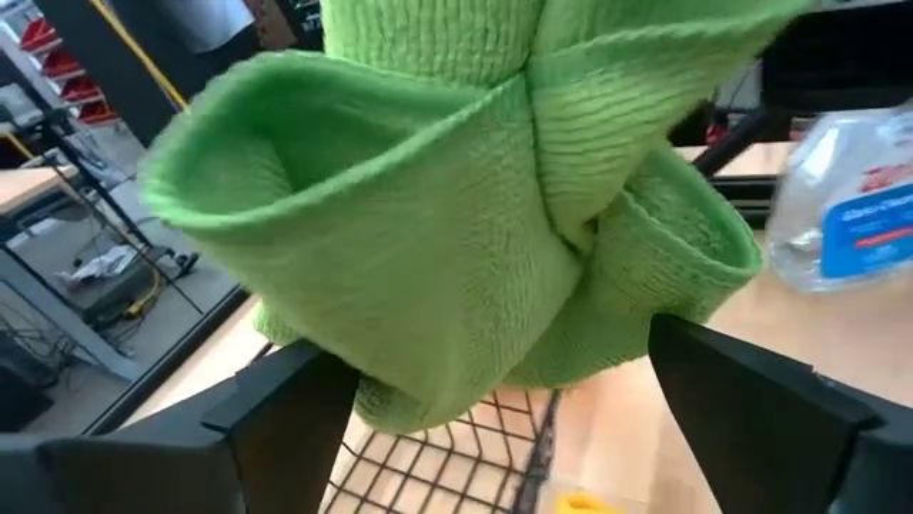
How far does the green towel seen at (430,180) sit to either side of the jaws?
1.4 cm to the left
